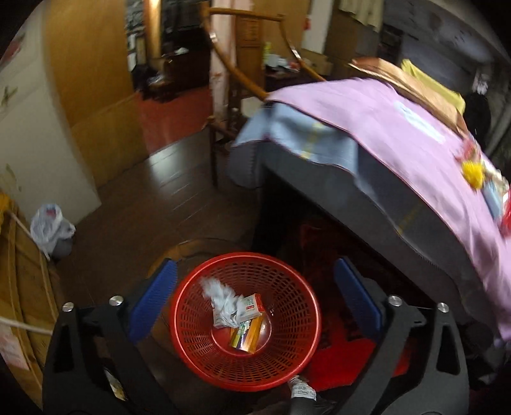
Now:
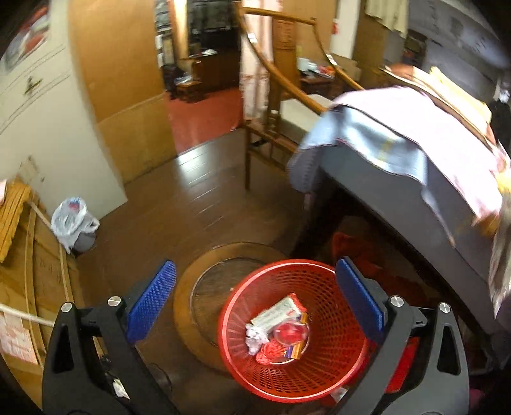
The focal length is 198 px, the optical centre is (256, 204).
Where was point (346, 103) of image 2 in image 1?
[276, 99]
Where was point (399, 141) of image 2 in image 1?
[328, 131]
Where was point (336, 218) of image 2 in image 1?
[288, 211]
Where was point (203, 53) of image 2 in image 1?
[176, 52]
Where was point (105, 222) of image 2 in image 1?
[81, 226]
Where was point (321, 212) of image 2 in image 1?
[271, 205]
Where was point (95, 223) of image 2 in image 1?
[71, 229]
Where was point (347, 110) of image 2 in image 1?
[276, 105]
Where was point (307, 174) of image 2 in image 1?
[250, 170]
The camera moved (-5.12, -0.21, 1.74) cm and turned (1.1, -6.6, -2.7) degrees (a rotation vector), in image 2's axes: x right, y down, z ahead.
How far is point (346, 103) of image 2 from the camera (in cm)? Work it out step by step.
Match in image 1: (276, 99)
Lens distortion: too large to triangulate
Estimated depth ≈ 19.2 cm
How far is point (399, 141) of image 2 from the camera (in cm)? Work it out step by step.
Match in image 1: (328, 131)
Lens distortion: too large to triangulate
Estimated depth ≈ 15.6 cm
